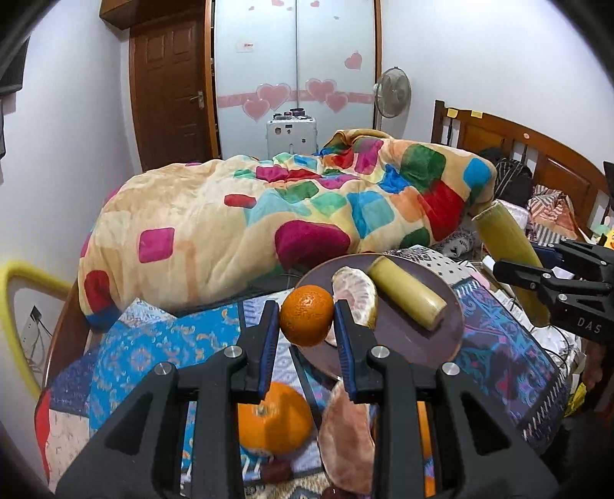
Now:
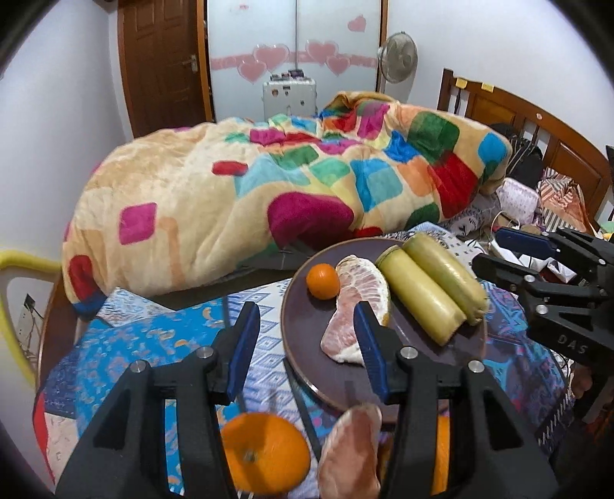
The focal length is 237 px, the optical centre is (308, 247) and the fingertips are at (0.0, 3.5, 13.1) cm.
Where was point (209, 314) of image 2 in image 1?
[226, 314]
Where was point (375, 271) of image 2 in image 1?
[365, 276]
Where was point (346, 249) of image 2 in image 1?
[341, 263]
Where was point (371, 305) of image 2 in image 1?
[362, 300]
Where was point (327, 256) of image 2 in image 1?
[327, 268]
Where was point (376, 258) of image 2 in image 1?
[366, 267]
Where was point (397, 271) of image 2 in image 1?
[385, 274]
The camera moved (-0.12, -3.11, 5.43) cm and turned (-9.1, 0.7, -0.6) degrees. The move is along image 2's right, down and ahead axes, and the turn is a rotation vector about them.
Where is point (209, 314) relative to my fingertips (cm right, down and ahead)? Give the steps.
In image 1: (226, 314)
Lens distortion: small
With the camera's turn undone = (226, 314) rotated by (9.1, -0.7, 0.6) degrees = (225, 274)
Shift in y = 274 - 314 = -40 px
Pixels from centre = 274 - 247 = 27 px
Depth = (focal length * move down - pixels from centre * move ahead) / shift = (237 * (-3.11) - 27 * 5.43) / (-40) = (-737.07 - 146.61) / (-40) = -883.68 / (-40) = 22.1 cm
Right of the camera ~ -10.1 cm
Down from the camera ~ 6.8 cm
From the fingertips = (right, down, depth) - fingertips = (-10.1, 6.8, 22.1) - (0.0, 3.5, 13.1) = (-10.1, 3.3, 9.0) cm
Between the fingers? no
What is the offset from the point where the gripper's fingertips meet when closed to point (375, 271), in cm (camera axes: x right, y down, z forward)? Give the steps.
In image 1: (365, 276)
Lens distortion: small
With the camera's turn undone = (365, 276) rotated by (9.1, -0.7, 0.6) degrees = (361, 239)
Shift in y = 239 - 271 = -32 px
Pixels from centre = 239 - 247 = -8 px
Depth = (focal length * move down - pixels from centre * move ahead) / shift = (237 * (-3.11) - (-8) * 5.43) / (-32) = (-737.07 - (-43.44)) / (-32) = -693.63 / (-32) = 21.7 cm
Right of the camera ~ 6.4 cm
Down from the camera ~ 2.2 cm
From the fingertips = (right, down, depth) - fingertips = (6.4, 2.2, 21.7) - (0.0, 3.5, 13.1) = (6.4, -1.3, 8.6) cm
Between the fingers? no
